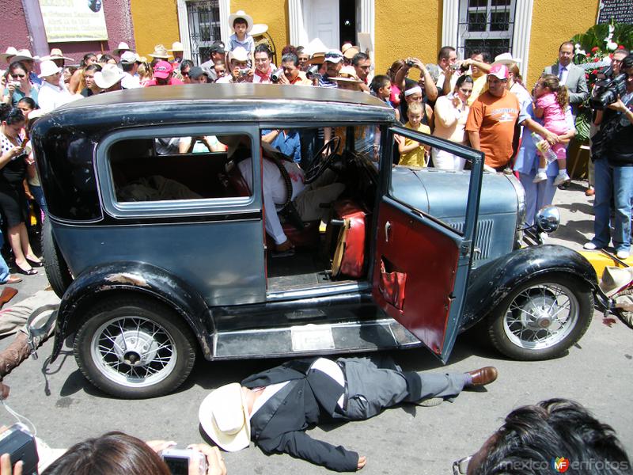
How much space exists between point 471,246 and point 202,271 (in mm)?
1803

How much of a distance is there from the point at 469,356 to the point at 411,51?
24.4ft

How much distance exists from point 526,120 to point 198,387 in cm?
442

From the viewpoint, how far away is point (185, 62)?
9578 millimetres

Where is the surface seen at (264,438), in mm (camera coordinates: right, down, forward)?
(-317, 1231, 3150)

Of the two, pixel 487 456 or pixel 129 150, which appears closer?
pixel 487 456

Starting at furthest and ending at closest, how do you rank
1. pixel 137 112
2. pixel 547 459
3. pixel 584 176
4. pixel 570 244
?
pixel 584 176, pixel 570 244, pixel 137 112, pixel 547 459

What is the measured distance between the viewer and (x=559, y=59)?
803 centimetres

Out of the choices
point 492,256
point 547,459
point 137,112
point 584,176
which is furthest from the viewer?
point 584,176

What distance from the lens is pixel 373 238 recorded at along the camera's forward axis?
3.82 meters

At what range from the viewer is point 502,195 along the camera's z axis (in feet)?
13.0

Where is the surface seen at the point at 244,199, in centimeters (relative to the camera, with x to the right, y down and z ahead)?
(-48, -25, 343)

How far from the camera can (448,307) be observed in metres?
3.15

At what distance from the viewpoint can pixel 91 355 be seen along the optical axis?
3525 mm

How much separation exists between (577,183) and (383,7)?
4.80 m

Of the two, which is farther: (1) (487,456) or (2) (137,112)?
(2) (137,112)

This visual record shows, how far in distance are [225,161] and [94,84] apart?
3.28 m

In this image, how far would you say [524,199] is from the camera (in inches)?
158

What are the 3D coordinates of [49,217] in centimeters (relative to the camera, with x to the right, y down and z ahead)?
(-181, -14, 348)

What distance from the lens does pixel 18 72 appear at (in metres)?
7.21

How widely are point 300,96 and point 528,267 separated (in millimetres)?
1970

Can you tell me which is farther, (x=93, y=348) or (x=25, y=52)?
(x=25, y=52)

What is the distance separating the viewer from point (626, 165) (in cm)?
543
